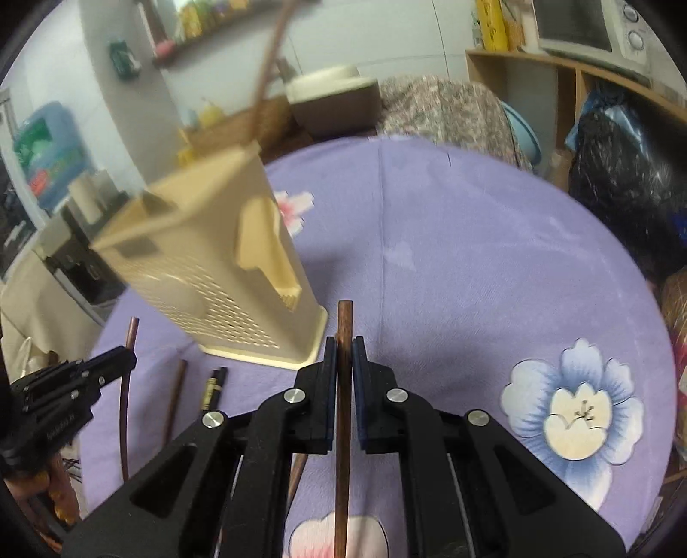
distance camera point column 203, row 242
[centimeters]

Roughly 10.4 centimeters from the viewpoint.

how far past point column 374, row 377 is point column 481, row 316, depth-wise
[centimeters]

My estimate is 10.1 centimeters.

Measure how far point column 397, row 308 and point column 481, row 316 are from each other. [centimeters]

They're about 7.2 centimeters apart.

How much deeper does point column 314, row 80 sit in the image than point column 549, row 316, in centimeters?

Point column 314, row 80 is farther by 31.5 centimeters.

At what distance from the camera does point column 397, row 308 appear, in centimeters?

It's 21.9 centimeters away.

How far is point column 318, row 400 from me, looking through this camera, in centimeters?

That's 7.6 centimeters.

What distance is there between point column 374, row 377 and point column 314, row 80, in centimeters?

That's roughly 63.5 centimeters.

